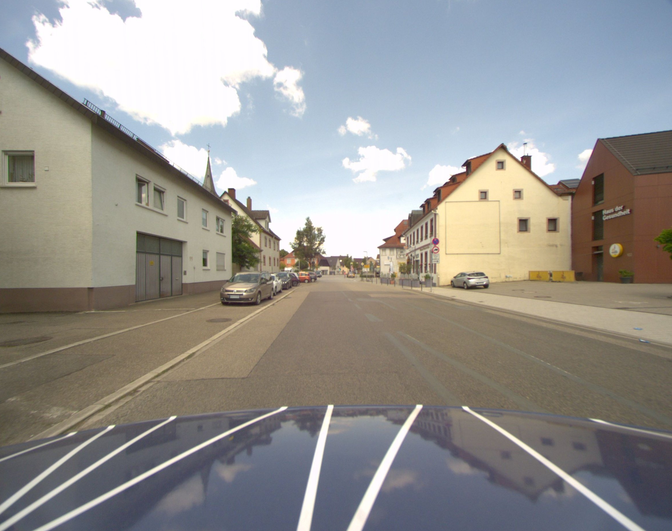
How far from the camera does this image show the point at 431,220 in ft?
93.6

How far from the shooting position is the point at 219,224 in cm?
2166

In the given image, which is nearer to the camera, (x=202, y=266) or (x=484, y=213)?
(x=202, y=266)

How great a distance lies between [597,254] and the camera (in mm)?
22637

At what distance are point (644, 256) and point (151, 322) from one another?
1147 inches

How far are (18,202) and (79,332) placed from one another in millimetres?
6802

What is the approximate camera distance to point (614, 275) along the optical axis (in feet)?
66.6

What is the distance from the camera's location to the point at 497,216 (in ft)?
85.6

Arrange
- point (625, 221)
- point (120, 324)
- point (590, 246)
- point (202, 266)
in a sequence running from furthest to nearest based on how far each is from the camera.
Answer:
point (590, 246) > point (625, 221) > point (202, 266) > point (120, 324)

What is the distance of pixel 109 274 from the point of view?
10.4m

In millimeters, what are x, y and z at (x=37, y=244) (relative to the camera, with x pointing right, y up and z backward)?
(-10968, 753, -9445)

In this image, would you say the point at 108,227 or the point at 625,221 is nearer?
the point at 108,227

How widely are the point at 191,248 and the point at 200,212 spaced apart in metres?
2.91

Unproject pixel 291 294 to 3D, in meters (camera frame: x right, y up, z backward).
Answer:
(-3.42, -2.25, -20.16)

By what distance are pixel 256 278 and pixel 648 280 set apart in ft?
85.5

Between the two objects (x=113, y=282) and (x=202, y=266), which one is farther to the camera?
(x=202, y=266)

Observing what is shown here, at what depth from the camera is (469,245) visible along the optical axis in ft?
85.7

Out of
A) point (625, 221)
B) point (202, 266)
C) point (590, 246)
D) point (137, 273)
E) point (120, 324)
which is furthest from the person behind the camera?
point (590, 246)

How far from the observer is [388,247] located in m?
63.6

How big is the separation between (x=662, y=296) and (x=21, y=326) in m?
28.0

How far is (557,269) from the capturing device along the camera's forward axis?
25477 mm

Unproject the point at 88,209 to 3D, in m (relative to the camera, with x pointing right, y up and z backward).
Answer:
(-9.07, 2.04, -9.52)

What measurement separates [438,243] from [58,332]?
2184 cm
